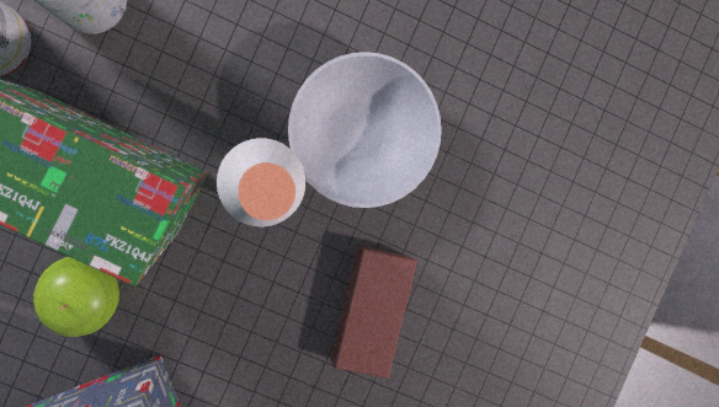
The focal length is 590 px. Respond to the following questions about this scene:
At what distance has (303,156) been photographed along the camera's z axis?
0.509 metres

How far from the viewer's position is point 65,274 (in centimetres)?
45.4

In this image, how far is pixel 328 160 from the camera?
0.535m

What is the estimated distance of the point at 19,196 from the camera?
29.2 cm

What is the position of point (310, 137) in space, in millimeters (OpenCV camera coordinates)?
(-44, -59, 525)

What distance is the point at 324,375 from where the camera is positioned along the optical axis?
558mm

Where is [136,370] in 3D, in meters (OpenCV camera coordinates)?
(-0.193, 0.145, 0.503)

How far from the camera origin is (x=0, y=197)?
0.953ft

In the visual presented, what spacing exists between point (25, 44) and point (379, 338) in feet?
1.299

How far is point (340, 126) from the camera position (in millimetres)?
537

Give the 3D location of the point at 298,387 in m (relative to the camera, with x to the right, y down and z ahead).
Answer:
(-0.057, 0.171, 0.555)

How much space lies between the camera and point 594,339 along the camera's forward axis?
0.608 m

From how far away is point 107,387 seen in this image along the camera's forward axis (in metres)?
0.483

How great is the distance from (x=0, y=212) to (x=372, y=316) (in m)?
0.328
